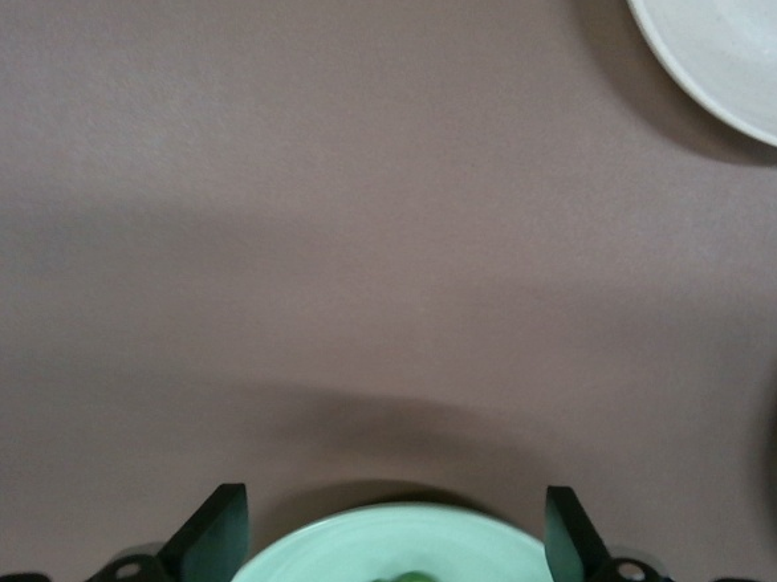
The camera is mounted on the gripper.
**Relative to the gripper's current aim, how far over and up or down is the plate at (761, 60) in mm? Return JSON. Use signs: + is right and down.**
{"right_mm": 144, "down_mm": -163}

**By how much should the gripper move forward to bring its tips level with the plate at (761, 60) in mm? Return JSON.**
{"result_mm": 55}

